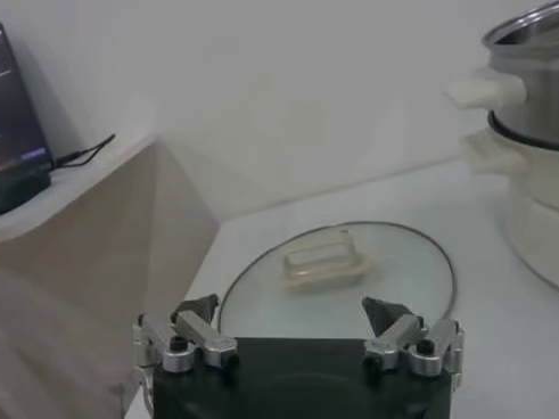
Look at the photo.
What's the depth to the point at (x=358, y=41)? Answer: ~57.5 centimeters
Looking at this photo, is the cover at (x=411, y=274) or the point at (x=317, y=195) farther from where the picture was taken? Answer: the point at (x=317, y=195)
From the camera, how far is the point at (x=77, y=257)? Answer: ~83.8 centimeters
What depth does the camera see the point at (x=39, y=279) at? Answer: ~88.3 centimeters
